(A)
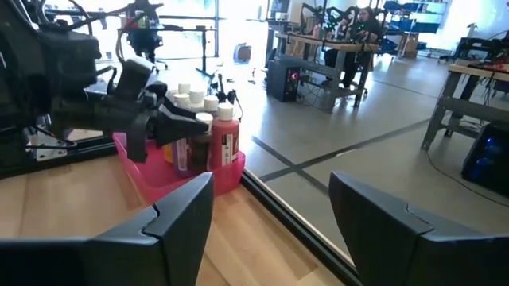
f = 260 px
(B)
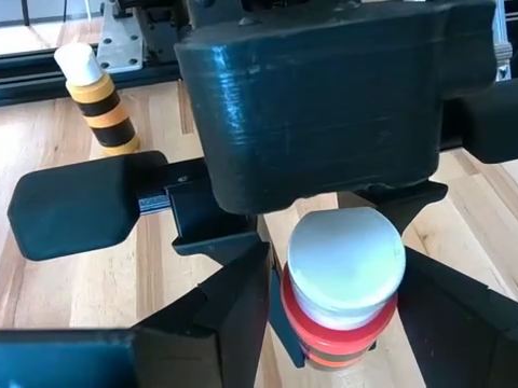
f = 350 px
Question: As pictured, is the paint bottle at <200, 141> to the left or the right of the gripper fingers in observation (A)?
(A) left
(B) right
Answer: (A) left

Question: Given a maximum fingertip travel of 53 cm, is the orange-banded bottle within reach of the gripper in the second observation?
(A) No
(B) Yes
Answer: (B) Yes

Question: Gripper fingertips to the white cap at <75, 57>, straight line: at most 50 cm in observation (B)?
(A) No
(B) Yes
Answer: (B) Yes

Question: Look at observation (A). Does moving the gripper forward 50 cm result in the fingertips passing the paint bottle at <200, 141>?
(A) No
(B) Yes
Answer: (B) Yes

